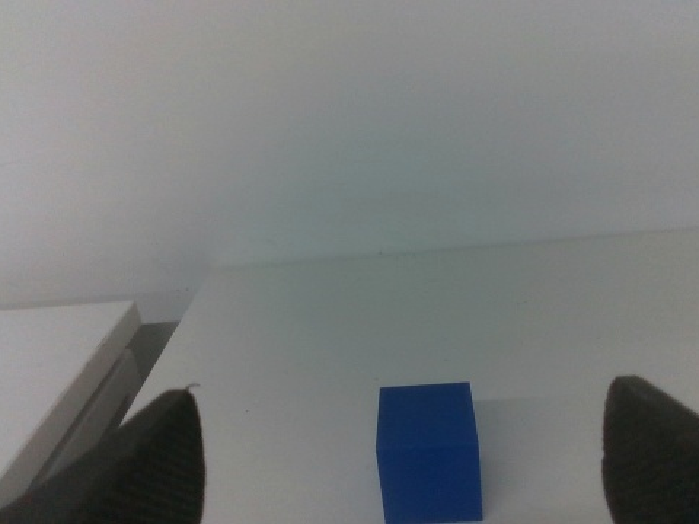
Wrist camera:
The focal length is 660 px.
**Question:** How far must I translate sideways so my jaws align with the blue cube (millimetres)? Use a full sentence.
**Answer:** The off-center distance of the blue cube from the gripper centerline is 18 mm right.

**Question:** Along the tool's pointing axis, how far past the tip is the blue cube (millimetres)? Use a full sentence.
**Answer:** Along where the gripper points, the separation between its tips and the blue cube is 163 mm.

